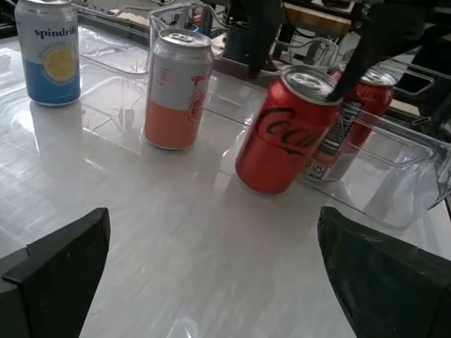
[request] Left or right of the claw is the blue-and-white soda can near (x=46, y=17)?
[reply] Left, no doubt.
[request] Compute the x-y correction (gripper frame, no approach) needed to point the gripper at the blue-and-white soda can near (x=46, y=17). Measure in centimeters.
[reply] The gripper should go 16.5 cm left and 10.2 cm up.
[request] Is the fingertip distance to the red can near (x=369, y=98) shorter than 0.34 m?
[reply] yes
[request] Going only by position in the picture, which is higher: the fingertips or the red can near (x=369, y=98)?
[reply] The red can near (x=369, y=98) is higher in the picture.
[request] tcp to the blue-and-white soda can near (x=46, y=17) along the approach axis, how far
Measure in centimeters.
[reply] Close to 27.0 cm.
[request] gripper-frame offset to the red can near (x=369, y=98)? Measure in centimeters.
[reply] The TCP reaches the red can near (x=369, y=98) after a tool-frame translation of 15.7 cm right, 2.4 cm up and 18.9 cm forward.
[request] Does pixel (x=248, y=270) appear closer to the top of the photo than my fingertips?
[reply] No.
